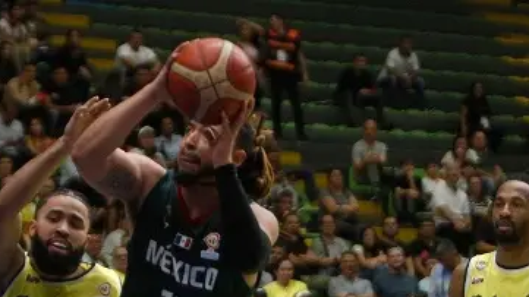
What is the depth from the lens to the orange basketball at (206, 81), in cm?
573.8
